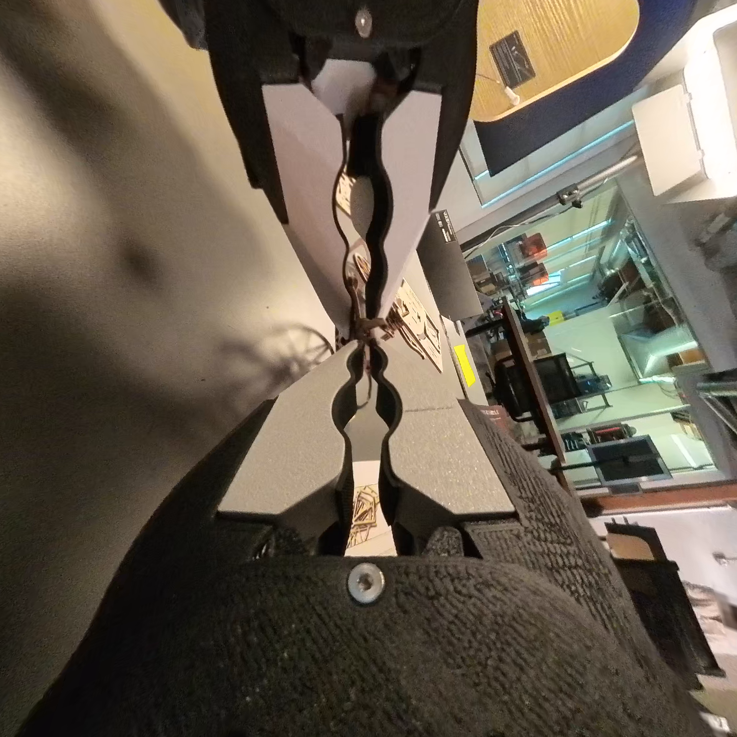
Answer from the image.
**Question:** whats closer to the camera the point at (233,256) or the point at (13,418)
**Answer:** The point at (13,418).

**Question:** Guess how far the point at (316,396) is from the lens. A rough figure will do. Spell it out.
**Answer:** Ten centimetres.

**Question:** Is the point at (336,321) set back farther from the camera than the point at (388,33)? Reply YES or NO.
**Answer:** YES.

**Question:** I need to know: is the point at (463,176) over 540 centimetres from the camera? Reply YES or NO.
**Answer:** NO.

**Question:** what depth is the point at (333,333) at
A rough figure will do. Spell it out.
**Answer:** Twenty-four centimetres.

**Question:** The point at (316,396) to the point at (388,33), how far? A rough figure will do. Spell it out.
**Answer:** Twelve centimetres.

